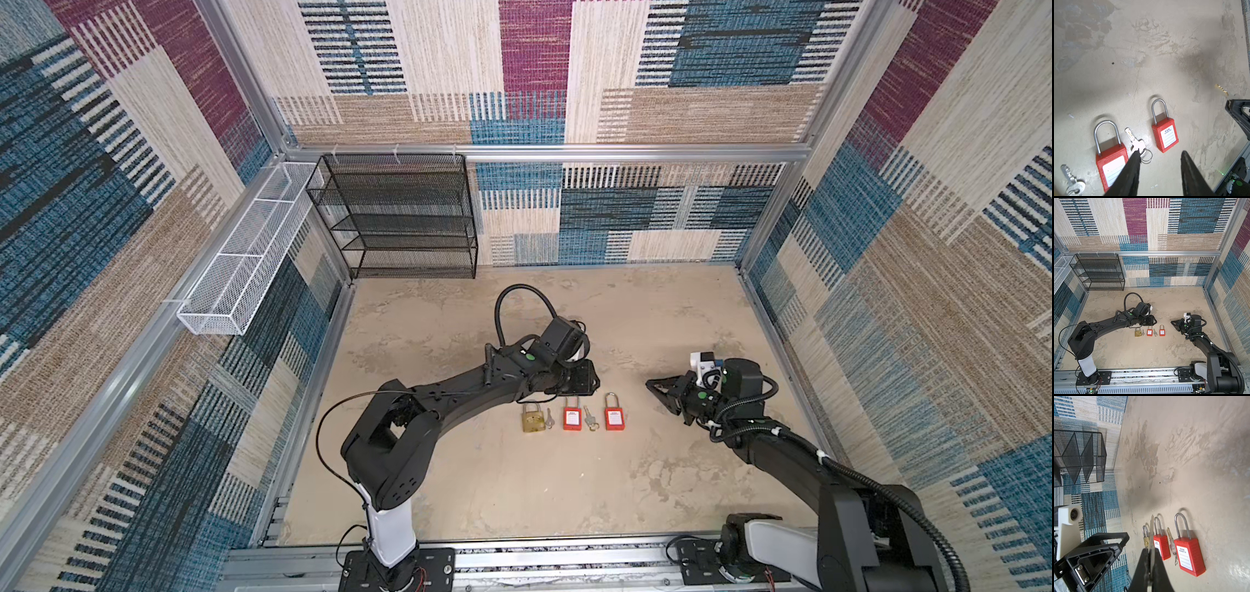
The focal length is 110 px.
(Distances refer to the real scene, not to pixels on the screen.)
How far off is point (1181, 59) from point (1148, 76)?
87 millimetres

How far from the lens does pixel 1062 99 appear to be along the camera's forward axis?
146 millimetres

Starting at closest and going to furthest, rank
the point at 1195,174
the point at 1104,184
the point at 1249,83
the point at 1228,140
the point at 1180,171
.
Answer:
1. the point at 1195,174
2. the point at 1104,184
3. the point at 1180,171
4. the point at 1228,140
5. the point at 1249,83

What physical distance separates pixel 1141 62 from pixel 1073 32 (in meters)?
0.096

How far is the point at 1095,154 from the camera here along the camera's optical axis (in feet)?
0.541

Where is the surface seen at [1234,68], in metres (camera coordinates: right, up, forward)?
(0.275, 0.093, 0.338)

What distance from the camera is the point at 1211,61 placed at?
0.918 ft

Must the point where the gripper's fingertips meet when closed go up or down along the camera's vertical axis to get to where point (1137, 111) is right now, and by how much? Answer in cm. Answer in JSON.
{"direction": "up", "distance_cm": 2.7}

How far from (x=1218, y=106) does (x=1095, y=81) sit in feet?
1.005

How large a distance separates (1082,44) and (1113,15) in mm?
63

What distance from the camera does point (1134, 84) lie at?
7.34 inches

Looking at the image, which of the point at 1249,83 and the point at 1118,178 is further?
the point at 1249,83

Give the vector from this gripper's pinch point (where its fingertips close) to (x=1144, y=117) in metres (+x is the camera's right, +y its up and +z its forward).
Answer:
(-0.020, 0.017, 0.102)

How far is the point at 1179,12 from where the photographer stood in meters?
0.225

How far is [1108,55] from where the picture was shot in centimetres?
16.7

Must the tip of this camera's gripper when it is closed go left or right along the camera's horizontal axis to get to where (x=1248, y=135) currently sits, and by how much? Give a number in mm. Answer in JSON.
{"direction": "right", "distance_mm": 142}

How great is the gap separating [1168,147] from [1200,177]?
0.463 ft

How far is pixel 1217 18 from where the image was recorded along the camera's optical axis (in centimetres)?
28.7

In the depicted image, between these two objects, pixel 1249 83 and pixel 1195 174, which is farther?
pixel 1249 83

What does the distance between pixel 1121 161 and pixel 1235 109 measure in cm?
17.1

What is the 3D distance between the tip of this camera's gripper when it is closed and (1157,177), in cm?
15.1

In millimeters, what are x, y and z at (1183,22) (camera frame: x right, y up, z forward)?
(71, 156, 232)

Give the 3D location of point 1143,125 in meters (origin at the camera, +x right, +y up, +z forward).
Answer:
(-0.014, -0.045, 0.197)

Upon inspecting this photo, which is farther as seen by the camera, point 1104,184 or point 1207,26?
point 1207,26

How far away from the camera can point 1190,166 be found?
0.072 meters

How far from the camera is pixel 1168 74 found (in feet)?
0.711

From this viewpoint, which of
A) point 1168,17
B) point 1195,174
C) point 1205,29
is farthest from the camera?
point 1205,29
